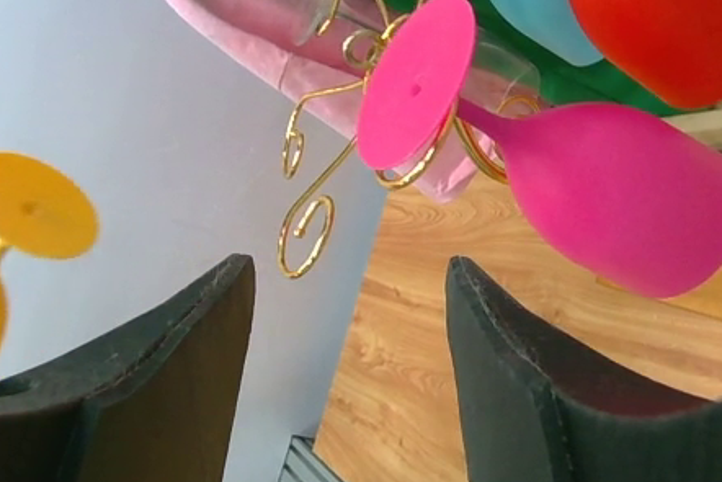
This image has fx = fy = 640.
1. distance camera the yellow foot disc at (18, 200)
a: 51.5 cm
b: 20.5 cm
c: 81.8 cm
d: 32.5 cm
d: 32.5 cm
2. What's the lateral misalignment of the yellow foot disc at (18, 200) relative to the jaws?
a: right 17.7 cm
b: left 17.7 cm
b: left 17.7 cm
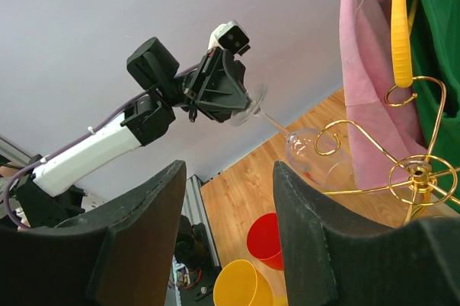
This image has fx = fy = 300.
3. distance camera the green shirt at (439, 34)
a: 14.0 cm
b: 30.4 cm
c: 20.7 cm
b: 30.4 cm
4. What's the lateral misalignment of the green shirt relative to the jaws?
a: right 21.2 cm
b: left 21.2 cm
a: right 21.2 cm
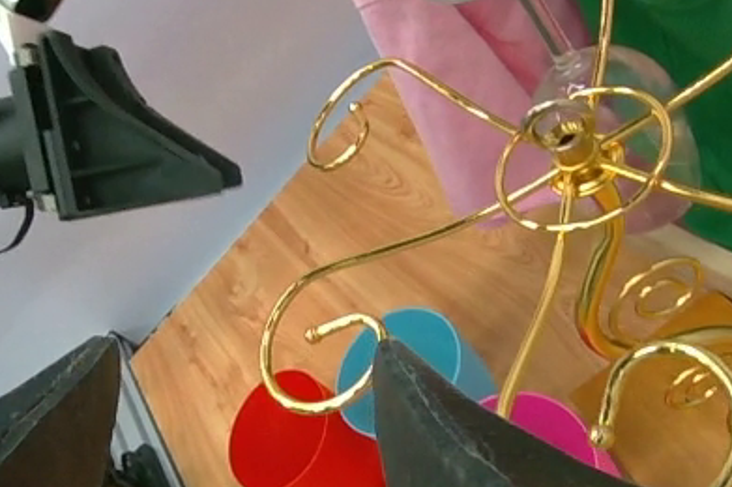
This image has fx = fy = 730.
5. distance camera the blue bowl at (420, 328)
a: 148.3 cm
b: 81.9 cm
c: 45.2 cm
c: 45.2 cm
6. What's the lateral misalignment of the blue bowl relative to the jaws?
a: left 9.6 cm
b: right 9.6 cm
b: right 9.6 cm
